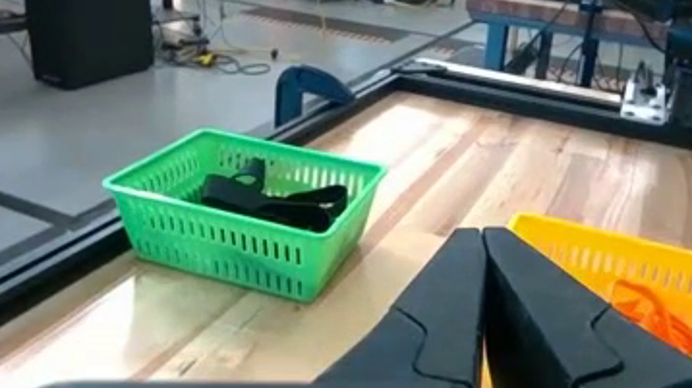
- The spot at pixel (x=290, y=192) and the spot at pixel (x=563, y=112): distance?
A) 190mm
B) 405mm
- B
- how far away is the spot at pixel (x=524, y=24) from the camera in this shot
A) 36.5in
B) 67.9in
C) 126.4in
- B
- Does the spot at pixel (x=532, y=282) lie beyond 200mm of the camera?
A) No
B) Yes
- A
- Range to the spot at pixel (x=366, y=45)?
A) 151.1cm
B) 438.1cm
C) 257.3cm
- B
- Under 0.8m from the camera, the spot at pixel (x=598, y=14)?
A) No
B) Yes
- A
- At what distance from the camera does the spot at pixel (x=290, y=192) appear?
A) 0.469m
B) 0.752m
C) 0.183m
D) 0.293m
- A
